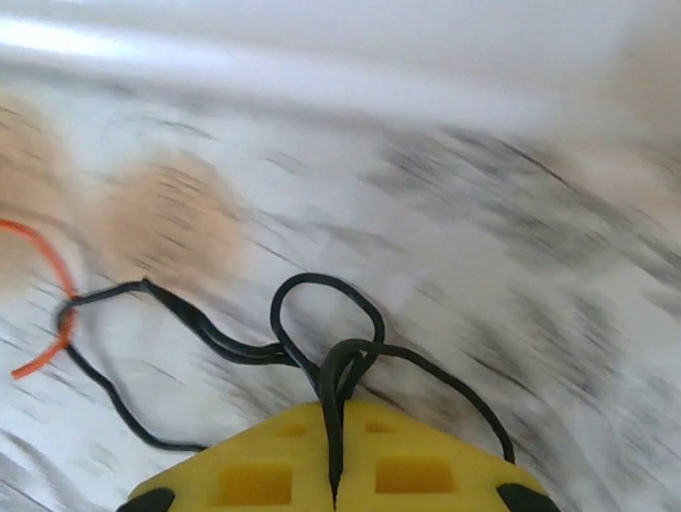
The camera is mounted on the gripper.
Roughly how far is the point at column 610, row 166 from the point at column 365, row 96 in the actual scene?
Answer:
4.5 centimeters.
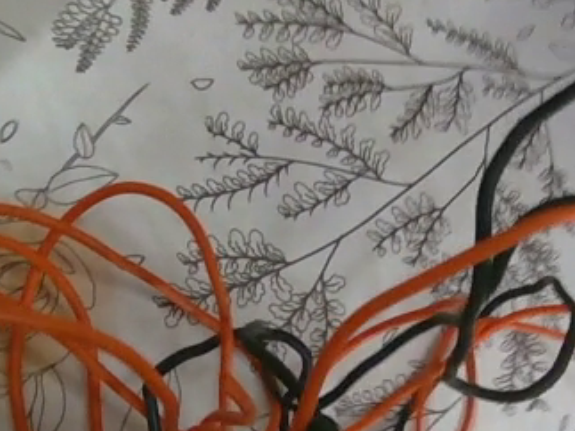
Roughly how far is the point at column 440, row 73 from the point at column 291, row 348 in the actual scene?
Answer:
7.2 centimeters.
